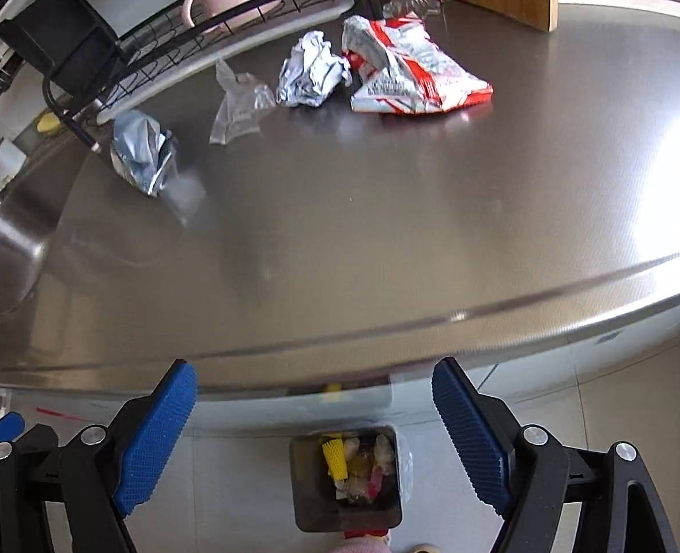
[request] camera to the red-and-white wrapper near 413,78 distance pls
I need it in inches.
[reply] 8.2in
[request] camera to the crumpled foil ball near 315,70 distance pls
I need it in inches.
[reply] 9.0in
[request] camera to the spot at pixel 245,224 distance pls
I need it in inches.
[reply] 9.0in
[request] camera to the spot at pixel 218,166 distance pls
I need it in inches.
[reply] 10.5in
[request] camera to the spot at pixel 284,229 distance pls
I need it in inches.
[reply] 8.6in
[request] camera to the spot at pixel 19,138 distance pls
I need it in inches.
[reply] 21.4in
